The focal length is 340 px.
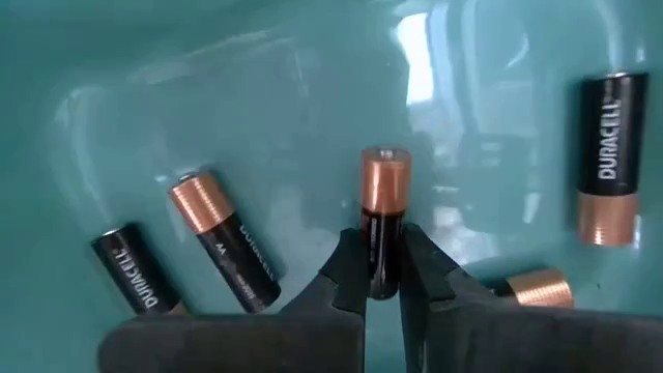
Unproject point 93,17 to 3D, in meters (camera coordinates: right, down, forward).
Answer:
(-0.066, -0.047, 0.091)

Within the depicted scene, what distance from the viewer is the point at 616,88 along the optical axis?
0.08 metres

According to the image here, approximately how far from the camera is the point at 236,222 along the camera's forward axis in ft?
0.33

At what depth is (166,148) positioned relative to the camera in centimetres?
10.2

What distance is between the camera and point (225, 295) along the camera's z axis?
0.12 metres

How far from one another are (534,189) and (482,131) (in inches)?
0.96

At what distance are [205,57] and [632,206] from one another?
0.12 m

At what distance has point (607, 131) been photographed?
8.7 centimetres

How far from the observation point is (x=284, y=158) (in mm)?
102

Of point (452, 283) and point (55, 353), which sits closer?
point (452, 283)

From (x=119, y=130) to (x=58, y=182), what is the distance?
0.087 feet

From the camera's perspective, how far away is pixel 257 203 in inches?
4.18

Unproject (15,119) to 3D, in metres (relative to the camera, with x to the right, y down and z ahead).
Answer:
(-0.087, -0.019, 0.091)

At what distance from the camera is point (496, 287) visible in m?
0.11

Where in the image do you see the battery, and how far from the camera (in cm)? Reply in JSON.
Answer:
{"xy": [384, 212], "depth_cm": 9.3}

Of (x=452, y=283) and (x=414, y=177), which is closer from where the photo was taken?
(x=452, y=283)

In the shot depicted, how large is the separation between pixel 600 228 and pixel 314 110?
0.289 feet
